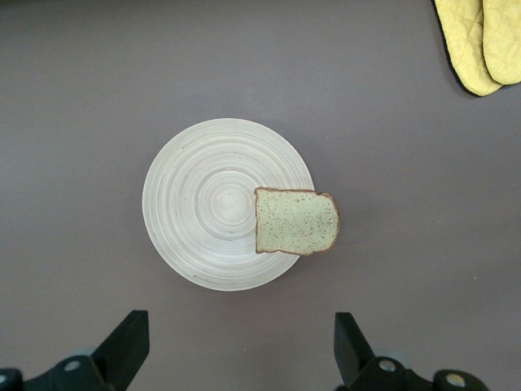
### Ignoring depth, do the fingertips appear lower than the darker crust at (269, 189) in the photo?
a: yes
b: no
a

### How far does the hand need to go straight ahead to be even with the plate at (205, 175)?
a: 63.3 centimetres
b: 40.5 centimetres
b

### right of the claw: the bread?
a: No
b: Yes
b

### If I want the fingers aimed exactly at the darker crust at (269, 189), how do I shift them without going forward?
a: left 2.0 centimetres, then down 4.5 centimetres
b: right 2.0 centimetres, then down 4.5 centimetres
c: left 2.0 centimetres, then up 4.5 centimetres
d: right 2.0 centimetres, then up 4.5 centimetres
d

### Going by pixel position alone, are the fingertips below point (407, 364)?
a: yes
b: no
b

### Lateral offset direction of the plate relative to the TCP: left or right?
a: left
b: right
a

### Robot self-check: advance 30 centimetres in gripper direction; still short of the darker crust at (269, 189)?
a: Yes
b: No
a

